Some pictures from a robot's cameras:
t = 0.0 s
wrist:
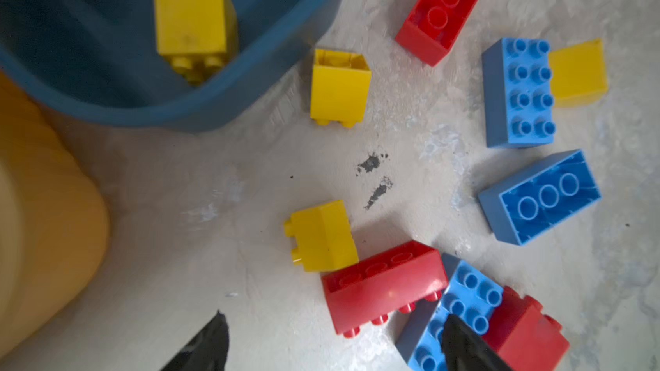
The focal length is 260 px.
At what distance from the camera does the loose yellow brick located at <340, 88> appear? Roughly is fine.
about 6 inches
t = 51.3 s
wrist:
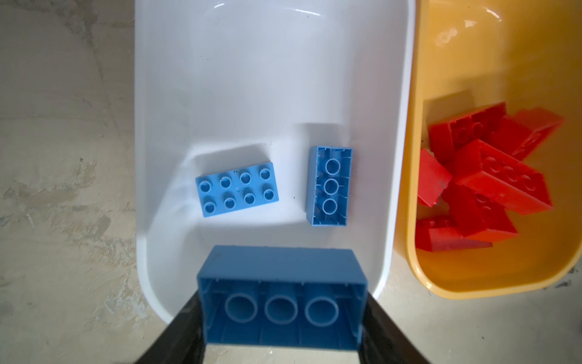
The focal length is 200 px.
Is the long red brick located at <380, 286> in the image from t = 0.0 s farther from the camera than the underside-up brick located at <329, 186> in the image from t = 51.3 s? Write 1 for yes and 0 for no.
0
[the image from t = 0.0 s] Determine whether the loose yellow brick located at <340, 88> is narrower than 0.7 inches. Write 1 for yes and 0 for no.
0
